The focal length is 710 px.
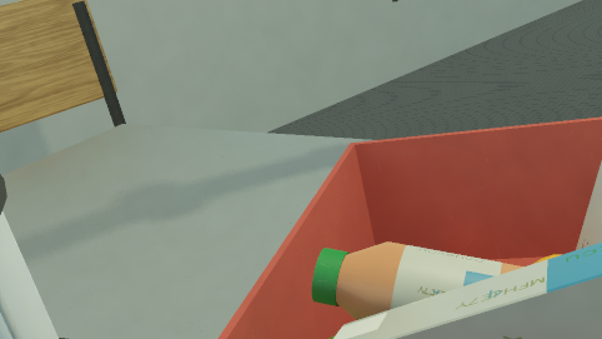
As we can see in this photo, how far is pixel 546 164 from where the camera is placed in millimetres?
551

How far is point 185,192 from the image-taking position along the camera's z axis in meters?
0.94

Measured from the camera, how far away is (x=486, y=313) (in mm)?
280

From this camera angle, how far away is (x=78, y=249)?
841mm

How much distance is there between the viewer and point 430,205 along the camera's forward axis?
1.958ft

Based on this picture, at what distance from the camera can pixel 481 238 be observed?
0.59 m

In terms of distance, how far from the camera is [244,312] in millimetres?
382

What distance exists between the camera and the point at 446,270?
34.8 cm

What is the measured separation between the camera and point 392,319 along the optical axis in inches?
12.62
